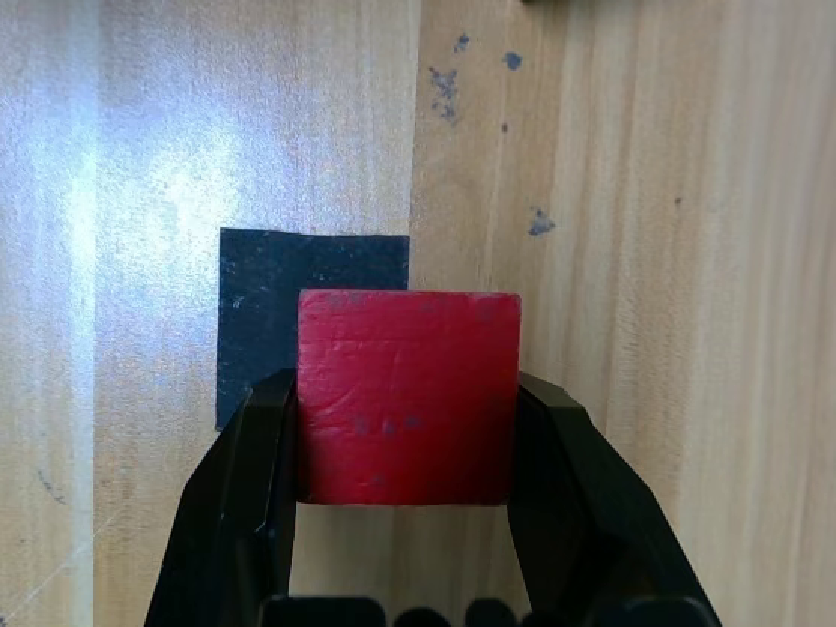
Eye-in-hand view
the red block physical width: 43 mm.
depth at the red block: 116 mm.
